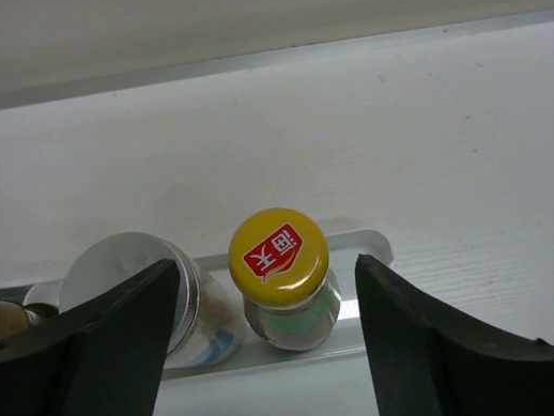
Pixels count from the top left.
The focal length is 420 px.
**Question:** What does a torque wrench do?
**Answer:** It tightens a bolt or nut to a set amount of torque.

**Question:** From this vantage point, how far off is the spot at pixel column 279, row 255?
**Answer:** The distance from the camera to the spot at pixel column 279, row 255 is 5 inches.

**Question:** Compute the depth of pixel column 495, row 132 in camera coordinates.
**Answer:** The depth at pixel column 495, row 132 is 14 inches.

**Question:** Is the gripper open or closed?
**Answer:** The gripper is open.

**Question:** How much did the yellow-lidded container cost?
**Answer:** The photo doesn't show its price, so I can't tell.

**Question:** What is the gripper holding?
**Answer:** Nothing

